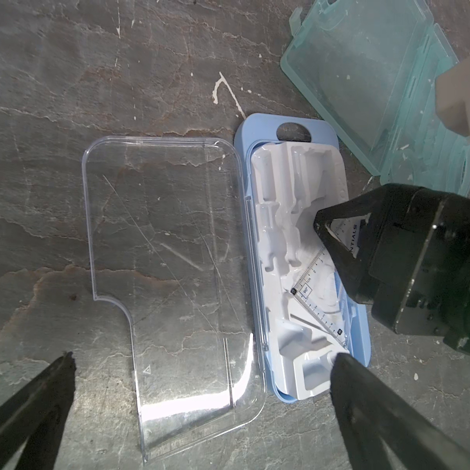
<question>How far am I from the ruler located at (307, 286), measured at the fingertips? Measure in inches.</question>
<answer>5.2 inches in a straight line.</answer>
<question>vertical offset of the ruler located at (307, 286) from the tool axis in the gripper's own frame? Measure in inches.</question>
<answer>Go 1.6 inches down.</answer>
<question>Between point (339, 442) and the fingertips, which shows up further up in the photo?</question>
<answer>The fingertips are further up in the photo.</answer>
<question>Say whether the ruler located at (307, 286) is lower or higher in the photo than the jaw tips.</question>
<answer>In the photo, the ruler located at (307, 286) appears higher than the jaw tips.</answer>
